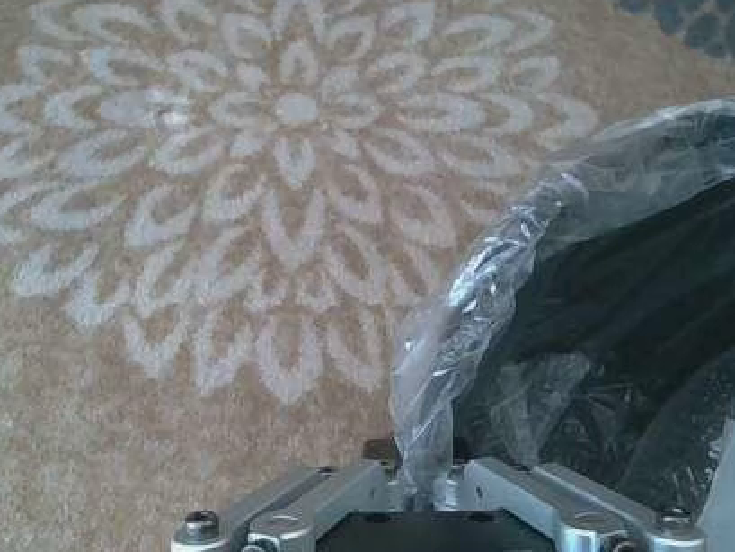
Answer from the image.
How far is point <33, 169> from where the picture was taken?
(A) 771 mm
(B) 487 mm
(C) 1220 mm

(B)

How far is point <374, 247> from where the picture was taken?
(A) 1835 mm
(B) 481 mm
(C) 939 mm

(B)

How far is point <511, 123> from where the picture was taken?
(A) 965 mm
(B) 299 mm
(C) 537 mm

(C)

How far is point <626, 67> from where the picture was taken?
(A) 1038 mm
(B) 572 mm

(B)

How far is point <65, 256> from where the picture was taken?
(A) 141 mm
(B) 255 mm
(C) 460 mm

(C)

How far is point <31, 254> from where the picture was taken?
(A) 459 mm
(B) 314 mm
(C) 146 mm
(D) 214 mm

(A)

